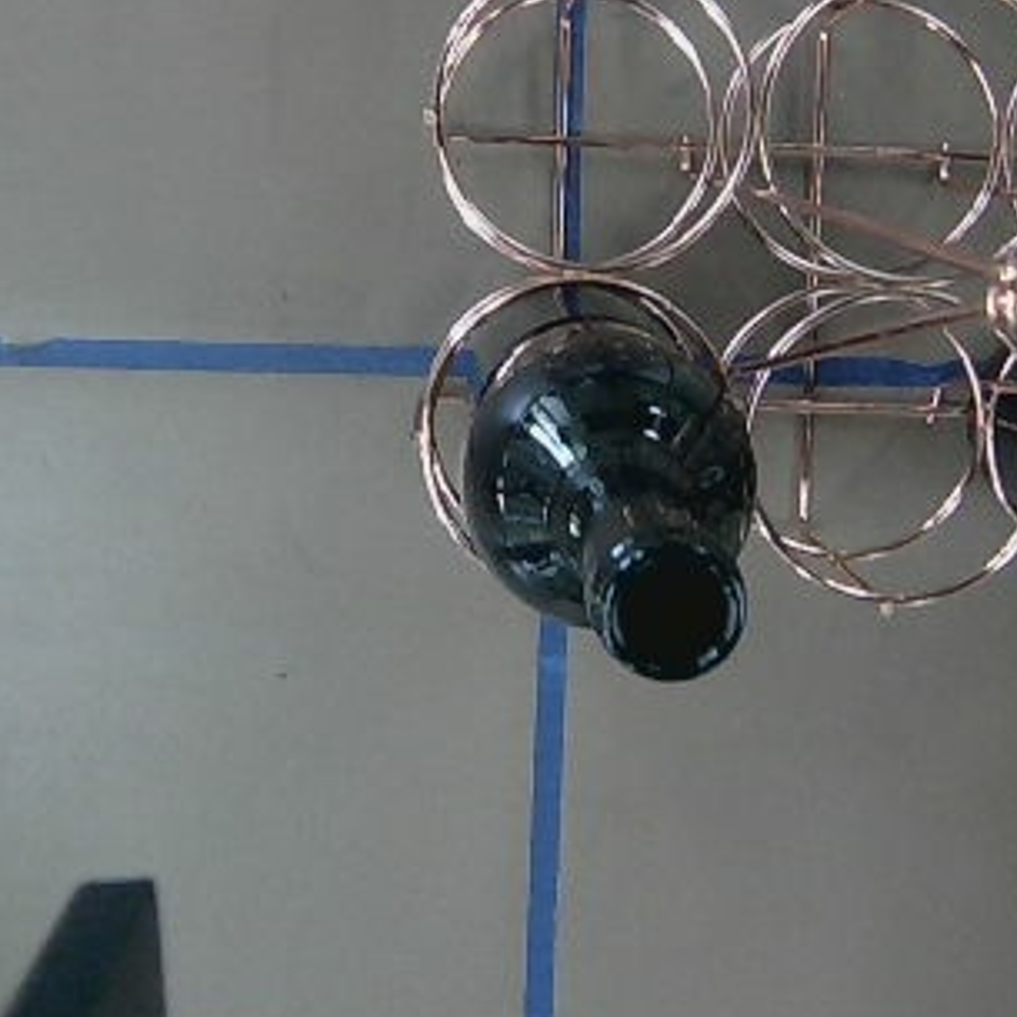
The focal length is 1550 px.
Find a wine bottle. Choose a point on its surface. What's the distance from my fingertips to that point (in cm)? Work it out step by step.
Where the fingertips would meet: at (620, 892), depth ≈ 16.0 cm
Wine bottle: at (608, 465), depth ≈ 34.6 cm
Ahead = object depth - fingertip depth = 34.6 - 16.0 = 18.6 cm
Right of the fingertips ≈ 1.1 cm
Down from the fingertips ≈ -2.8 cm
Total distance = √(ahead² + right² + down²) = √(18.6² + 1.1² + (-2.8)²) = 18.8 cm
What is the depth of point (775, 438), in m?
0.535
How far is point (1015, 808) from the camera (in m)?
0.543
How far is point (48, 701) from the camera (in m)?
0.530
